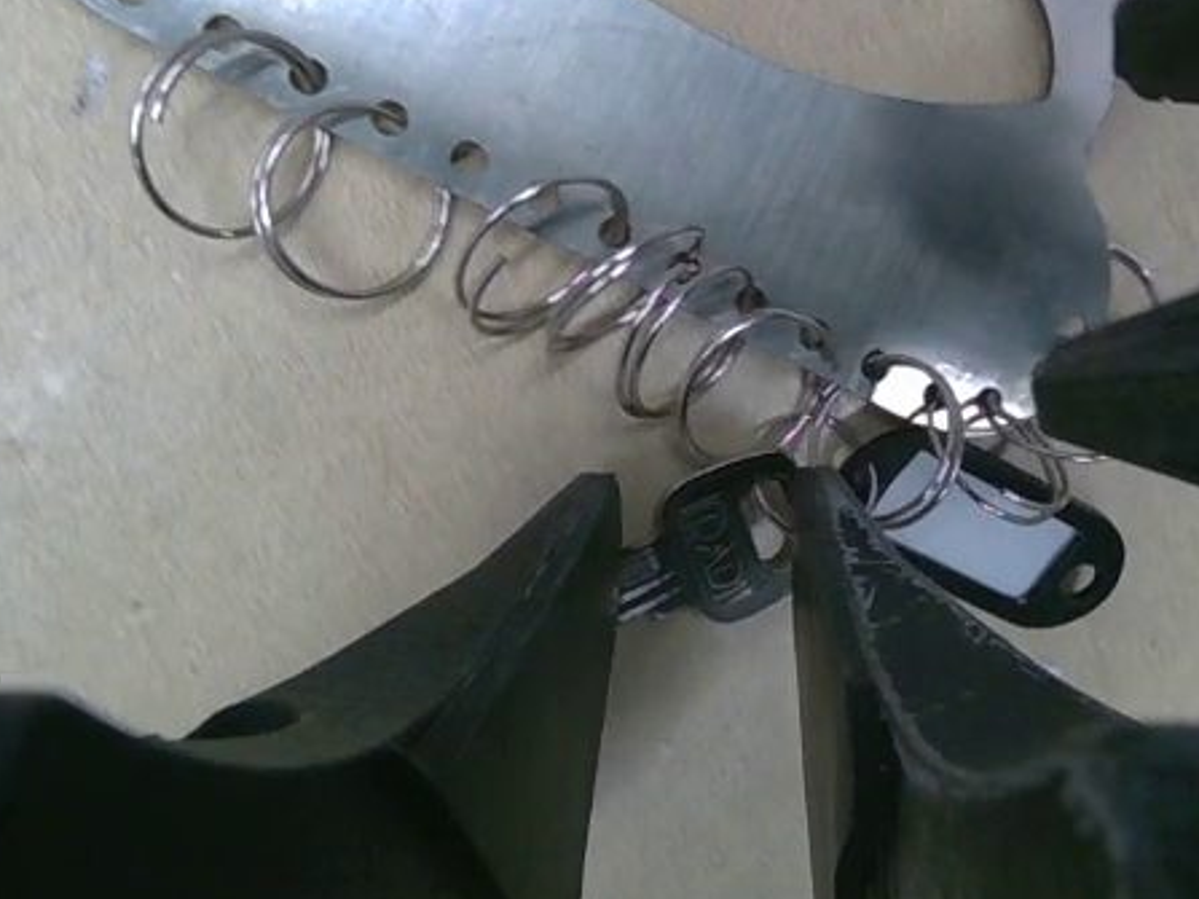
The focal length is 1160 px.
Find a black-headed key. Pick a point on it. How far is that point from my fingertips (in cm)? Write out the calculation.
Where the fingertips would meet: at (707, 493), depth ≈ 14.8 cm
Black-headed key: at (698, 570), depth ≈ 15.0 cm
Ahead = object depth - fingertip depth = 15.0 - 14.8 = 0.2 cm
Right of the fingertips ≈ -0.1 cm
Down from the fingertips ≈ 1.0 cm
Distance = sqrt(ahead^2 + right^2 + down^2) = sqrt(0.2^2 + (-0.1)^2 + 1.0^2) = 1.0 cm
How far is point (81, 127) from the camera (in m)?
0.127
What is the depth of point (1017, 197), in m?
0.168
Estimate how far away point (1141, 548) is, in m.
0.182
